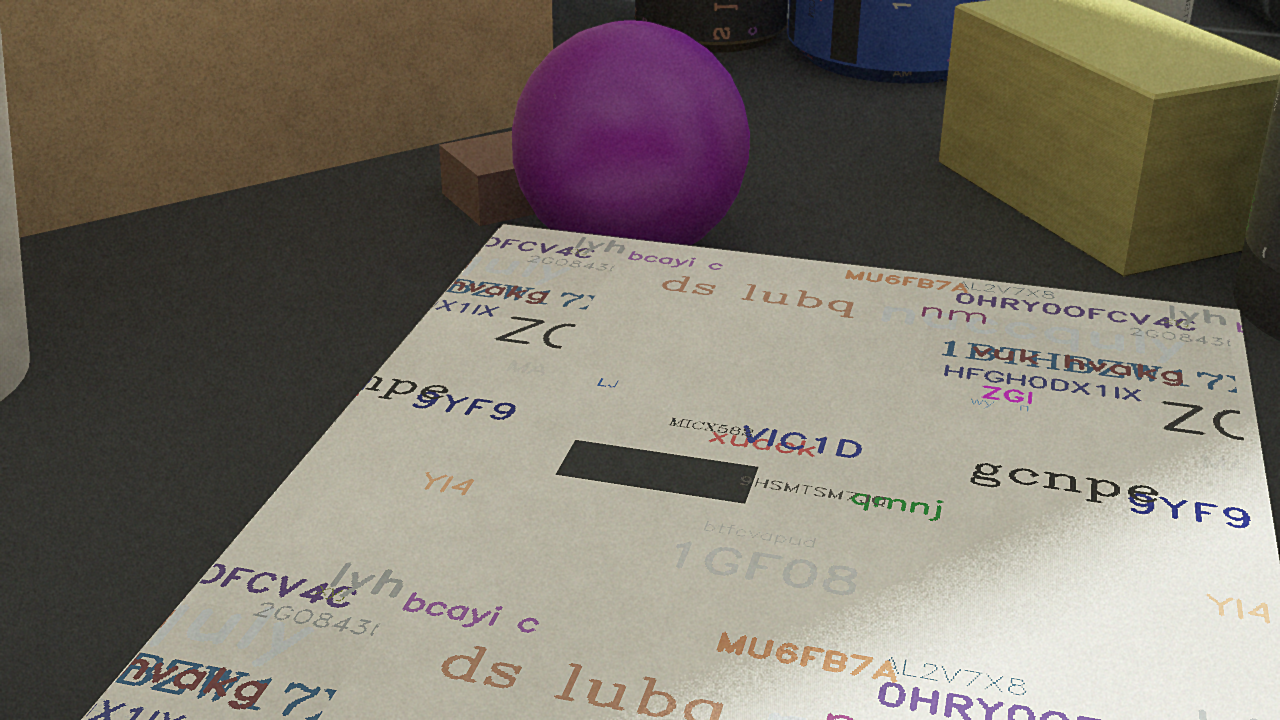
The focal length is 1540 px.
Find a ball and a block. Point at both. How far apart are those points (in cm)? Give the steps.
Ball: at (631, 135), depth: about 33.9 cm
Block: at (1109, 126), depth: about 36.3 cm
Difference across the image: about 11.3 cm
Depth difference = 36.3 - 33.9 = 2.4 cm
Total distance = sqrt(difference across the image^2 + depth difference^2) = sqrt(11.3^2 + 2.4^2) = 11.6 cm
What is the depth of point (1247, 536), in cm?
24.2
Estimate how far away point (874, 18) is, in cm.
47.9
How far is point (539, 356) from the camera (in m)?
0.292
